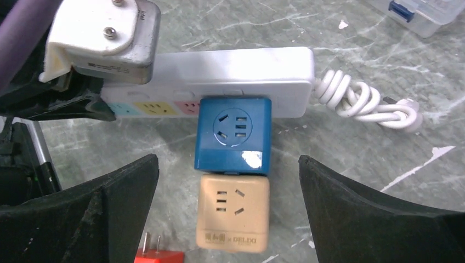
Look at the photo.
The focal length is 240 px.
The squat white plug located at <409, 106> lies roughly 18.3 cm from the fingertips.
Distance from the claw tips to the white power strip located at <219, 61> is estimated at 7.7 cm.
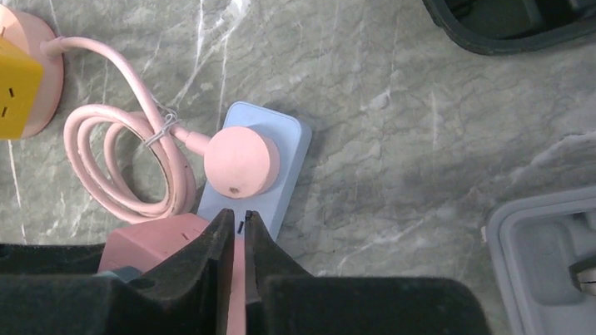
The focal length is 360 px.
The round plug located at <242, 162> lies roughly 3.5 cm from the fingertips.
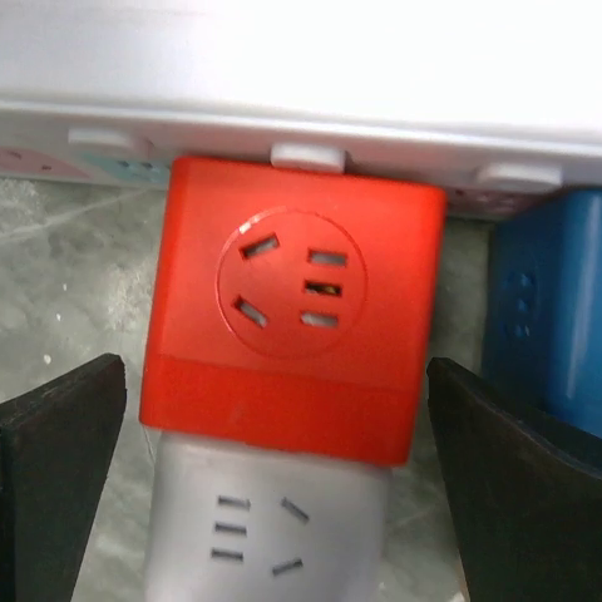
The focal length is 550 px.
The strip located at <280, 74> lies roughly 7.9 cm from the fingertips.
